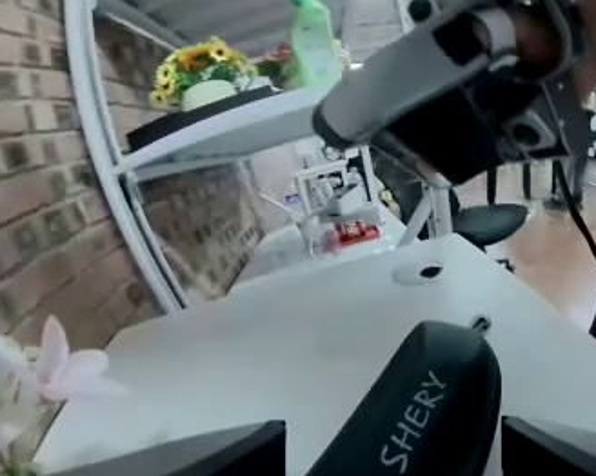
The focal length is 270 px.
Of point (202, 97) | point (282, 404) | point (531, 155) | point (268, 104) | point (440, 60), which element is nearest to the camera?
point (440, 60)

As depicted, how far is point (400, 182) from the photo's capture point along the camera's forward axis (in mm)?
1407

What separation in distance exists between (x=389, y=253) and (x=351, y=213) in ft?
2.052

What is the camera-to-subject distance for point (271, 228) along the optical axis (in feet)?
5.122

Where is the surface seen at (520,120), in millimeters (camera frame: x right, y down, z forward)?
(117, -74, 117)

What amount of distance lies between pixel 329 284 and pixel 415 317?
140mm

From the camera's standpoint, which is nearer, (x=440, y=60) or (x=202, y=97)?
(x=440, y=60)

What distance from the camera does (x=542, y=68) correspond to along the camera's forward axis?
0.096 meters

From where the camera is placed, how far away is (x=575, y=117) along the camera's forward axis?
10.2 centimetres

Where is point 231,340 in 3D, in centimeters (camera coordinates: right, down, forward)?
(-8.2, 11.6, 31.8)

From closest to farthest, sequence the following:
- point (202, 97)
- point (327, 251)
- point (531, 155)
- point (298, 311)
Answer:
point (531, 155) < point (298, 311) < point (202, 97) < point (327, 251)

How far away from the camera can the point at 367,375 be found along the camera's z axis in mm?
195

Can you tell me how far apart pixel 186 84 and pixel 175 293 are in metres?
0.419

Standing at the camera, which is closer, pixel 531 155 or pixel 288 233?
pixel 531 155

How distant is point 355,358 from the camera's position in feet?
0.713

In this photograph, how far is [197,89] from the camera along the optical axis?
555mm

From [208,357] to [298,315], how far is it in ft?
0.375

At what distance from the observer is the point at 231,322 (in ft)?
1.170

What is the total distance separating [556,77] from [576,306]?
155.8 cm

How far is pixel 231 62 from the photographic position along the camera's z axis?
0.571 m

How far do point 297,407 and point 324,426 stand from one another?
31 mm

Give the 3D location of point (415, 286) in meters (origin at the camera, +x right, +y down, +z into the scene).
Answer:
(0.130, 0.053, 0.286)

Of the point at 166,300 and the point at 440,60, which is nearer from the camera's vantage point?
the point at 440,60
